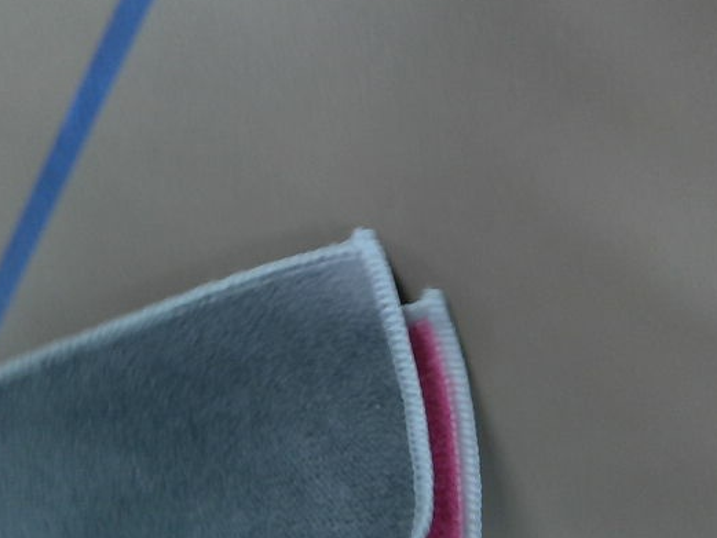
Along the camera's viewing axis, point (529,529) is 7.8 inches out.
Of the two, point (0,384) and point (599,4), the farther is point (0,384).
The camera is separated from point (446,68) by 7.1 inches.
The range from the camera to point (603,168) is 7.0 inches.
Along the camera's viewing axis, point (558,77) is 6.9 inches out.
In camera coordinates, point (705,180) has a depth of 6.8 inches.
